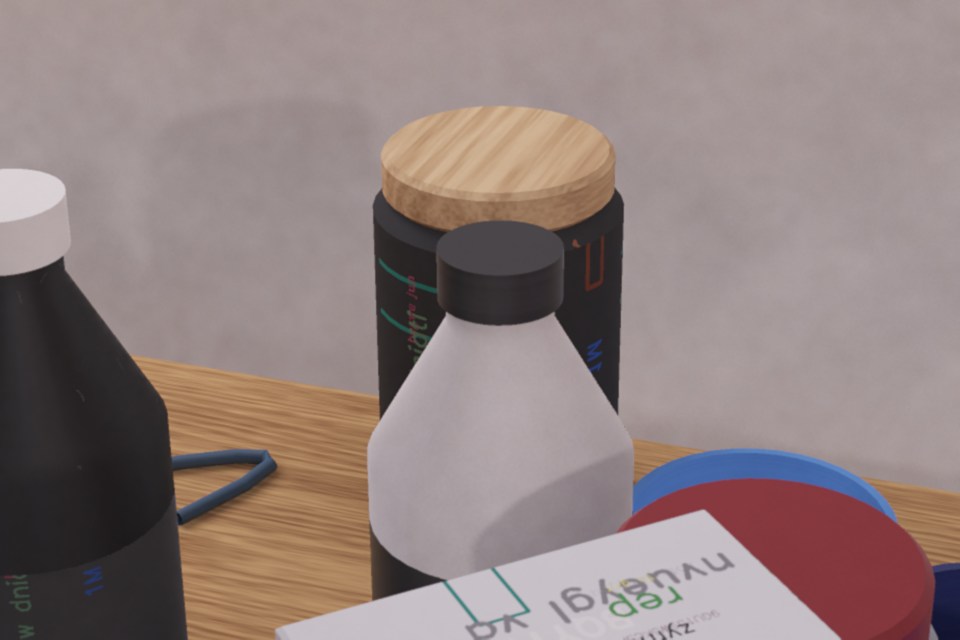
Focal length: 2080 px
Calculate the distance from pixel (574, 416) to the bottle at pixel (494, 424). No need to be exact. 2 centimetres
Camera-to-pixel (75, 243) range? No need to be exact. 105 centimetres
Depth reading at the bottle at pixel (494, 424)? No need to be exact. 48 centimetres
